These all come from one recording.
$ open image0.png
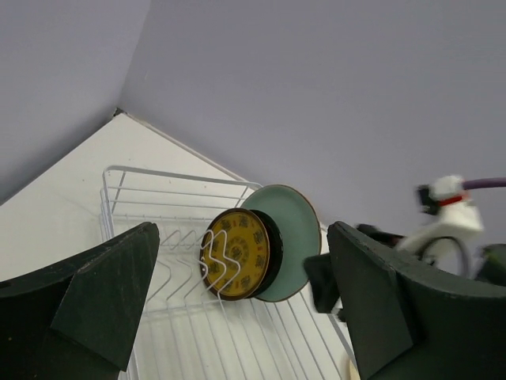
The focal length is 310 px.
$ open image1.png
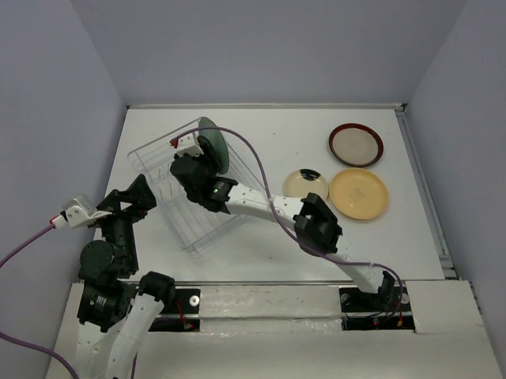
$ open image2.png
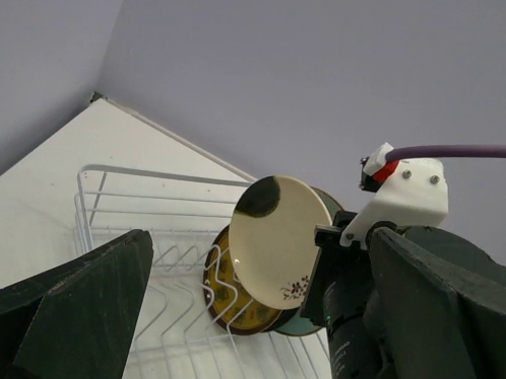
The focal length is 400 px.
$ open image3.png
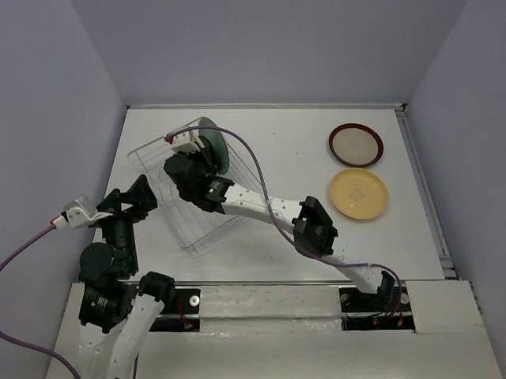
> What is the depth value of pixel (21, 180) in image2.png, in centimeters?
about 53.8 cm
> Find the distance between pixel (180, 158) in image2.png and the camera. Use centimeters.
about 75.0 cm
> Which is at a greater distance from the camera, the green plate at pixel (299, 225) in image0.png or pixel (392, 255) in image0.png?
the green plate at pixel (299, 225) in image0.png
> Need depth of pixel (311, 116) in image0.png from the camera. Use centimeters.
about 71.2 cm
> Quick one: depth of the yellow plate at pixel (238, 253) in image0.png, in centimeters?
about 50.3 cm
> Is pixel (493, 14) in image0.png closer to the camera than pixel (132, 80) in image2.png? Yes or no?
yes
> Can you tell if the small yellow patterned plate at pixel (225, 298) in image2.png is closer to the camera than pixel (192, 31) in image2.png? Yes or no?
yes
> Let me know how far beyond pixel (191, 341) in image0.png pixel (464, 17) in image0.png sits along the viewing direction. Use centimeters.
about 11.5 cm
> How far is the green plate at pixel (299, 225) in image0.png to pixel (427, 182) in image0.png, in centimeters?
about 46.2 cm
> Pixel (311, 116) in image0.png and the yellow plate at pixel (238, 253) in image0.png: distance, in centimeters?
about 37.9 cm
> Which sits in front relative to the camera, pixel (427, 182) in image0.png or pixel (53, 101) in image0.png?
pixel (53, 101) in image0.png
